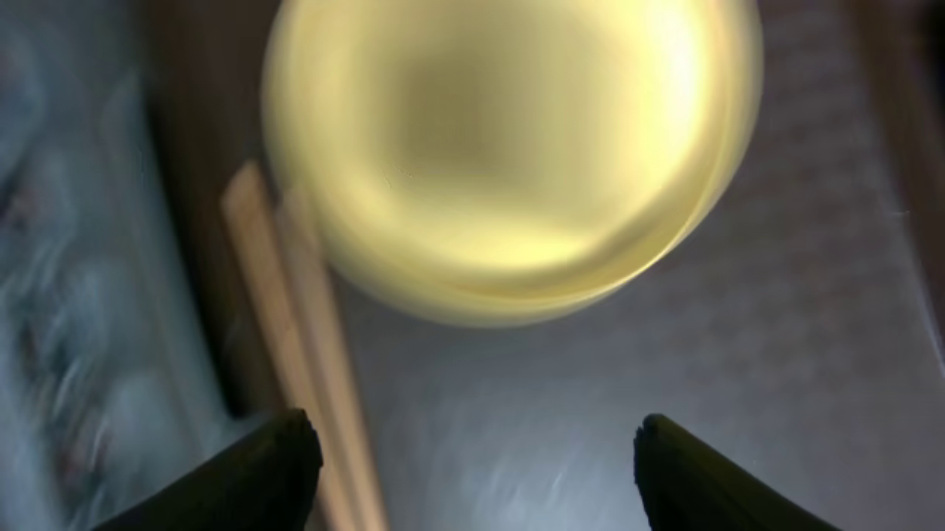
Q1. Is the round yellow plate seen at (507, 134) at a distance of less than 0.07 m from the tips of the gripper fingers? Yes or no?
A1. no

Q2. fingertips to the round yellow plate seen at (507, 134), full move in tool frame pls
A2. 0.014 m to the right, 0.031 m up and 0.143 m forward

